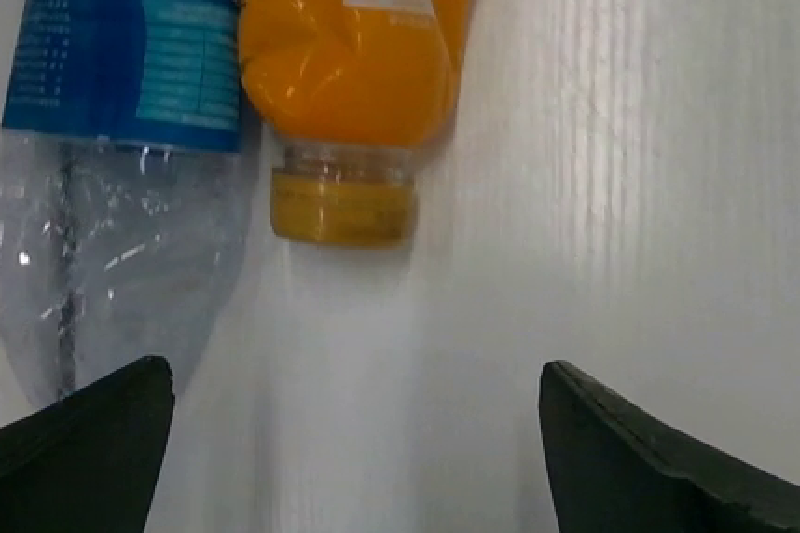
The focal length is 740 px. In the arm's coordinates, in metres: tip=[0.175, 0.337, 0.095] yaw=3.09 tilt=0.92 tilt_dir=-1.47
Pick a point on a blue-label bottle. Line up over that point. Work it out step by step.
Blue-label bottle: at (122, 101)
Spot straight below the gripper: (410, 353)
Offset right in the image ≈ -0.072 m
Offset up in the image ≈ 0.069 m
Image right, in the arm's axes = (cos(yaw), sin(yaw)) = (cos(3.09), sin(3.09)) = (-0.999, 0.052)
Image up, in the arm's axes = (-sin(yaw), cos(yaw)) = (-0.052, -0.999)
Move = offset right * image right + offset up * image up = -0.072 * (-0.999, 0.052) + 0.069 * (-0.052, -0.999) = (0.068, -0.073) m
Goal = tip + move = (0.175, 0.337) + (0.068, -0.073) = (0.243, 0.264) m
Length of the move = sqrt(0.068^2 + (-0.073)^2) = 0.100 m
Lined up already (within 0.02 m)? 0.100 >= 0.02, so no
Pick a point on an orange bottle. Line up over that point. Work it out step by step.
Orange bottle: at (360, 17)
Spot straight below the gripper: (410, 353)
Offset right in the image ≈ -0.002 m
Offset up in the image ≈ 0.081 m
Image right, in the arm's axes = (cos(yaw), sin(yaw)) = (cos(3.09), sin(3.09)) = (-0.999, 0.052)
Image up, in the arm's axes = (-sin(yaw), cos(yaw)) = (-0.052, -0.999)
Move = offset right * image right + offset up * image up = -0.002 * (-0.999, 0.052) + 0.081 * (-0.052, -0.999) = (-0.002, -0.081) m
Goal = tip + move = (0.175, 0.337) + (-0.002, -0.081) = (0.173, 0.256) m
Length of the move = sqrt((-0.002)^2 + (-0.081)^2) = 0.081 m
Lined up already (within 0.02 m)? 0.081 >= 0.02, so no
